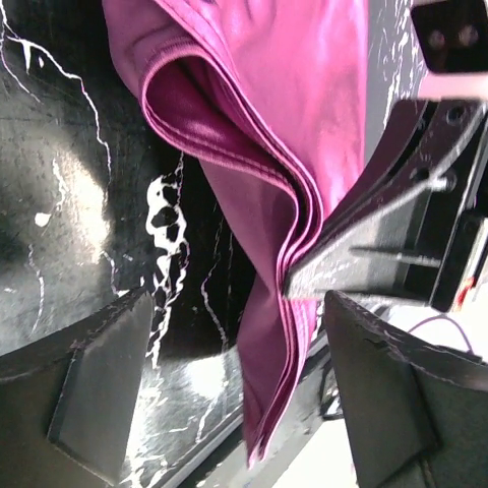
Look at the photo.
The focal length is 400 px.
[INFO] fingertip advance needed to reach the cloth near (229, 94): 0.025 metres
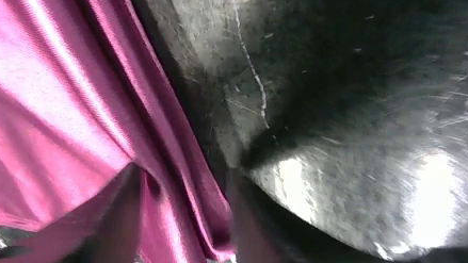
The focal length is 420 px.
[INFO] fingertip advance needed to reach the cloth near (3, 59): 0.046 metres
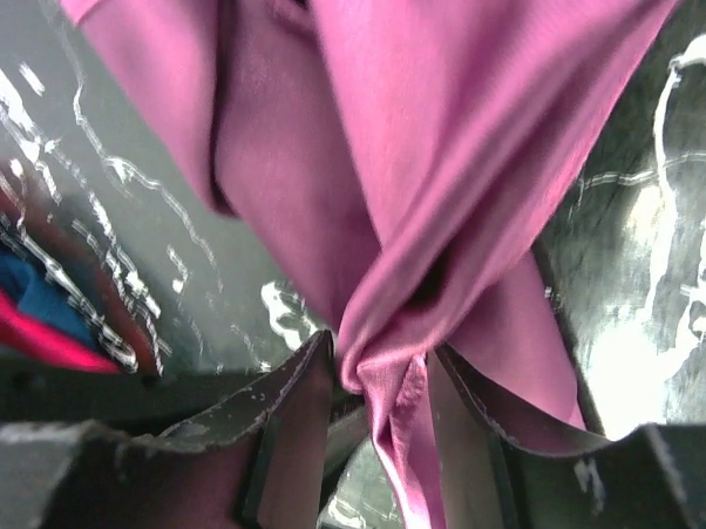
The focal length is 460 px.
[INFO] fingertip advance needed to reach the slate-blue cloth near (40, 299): 0.081 metres
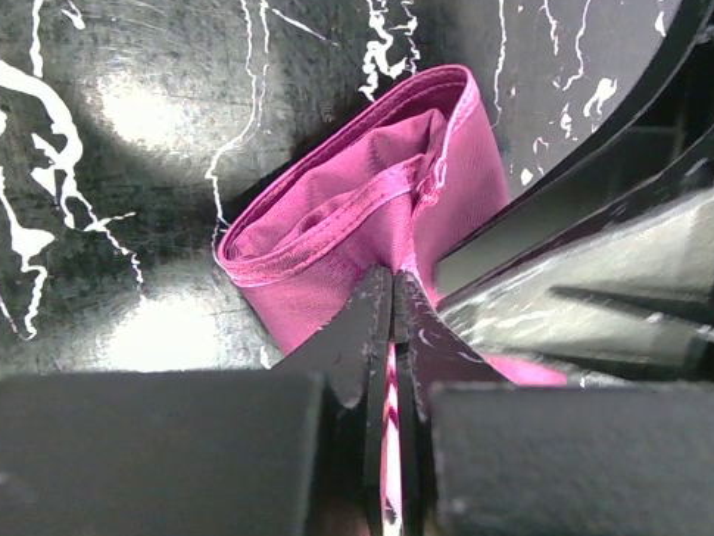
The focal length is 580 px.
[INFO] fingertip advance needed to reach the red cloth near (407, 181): 0.018 metres
